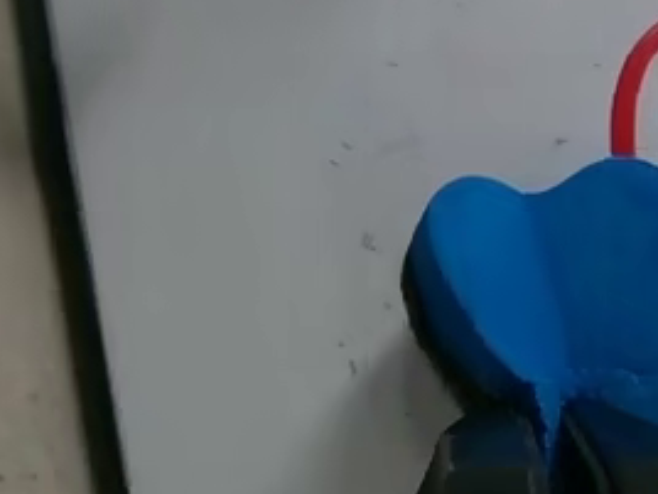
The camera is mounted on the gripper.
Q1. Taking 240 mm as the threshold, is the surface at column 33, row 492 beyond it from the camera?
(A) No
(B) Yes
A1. A

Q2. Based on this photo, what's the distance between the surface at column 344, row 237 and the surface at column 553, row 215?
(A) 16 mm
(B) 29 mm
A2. B

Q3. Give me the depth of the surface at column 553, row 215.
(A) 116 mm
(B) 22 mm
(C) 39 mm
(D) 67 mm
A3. A

